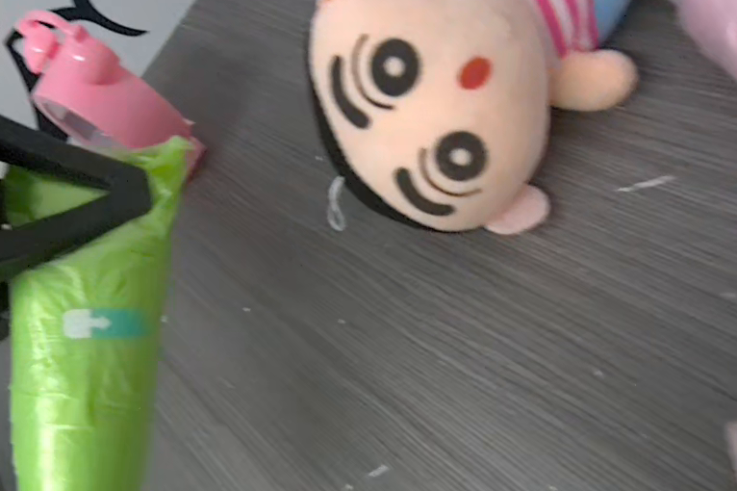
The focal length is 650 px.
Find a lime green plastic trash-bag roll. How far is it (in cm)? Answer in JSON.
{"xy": [88, 301], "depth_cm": 24.9}
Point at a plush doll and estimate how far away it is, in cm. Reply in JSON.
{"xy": [454, 44], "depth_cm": 26.6}
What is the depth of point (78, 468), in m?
0.244
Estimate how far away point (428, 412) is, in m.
0.307
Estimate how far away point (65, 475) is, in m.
0.243
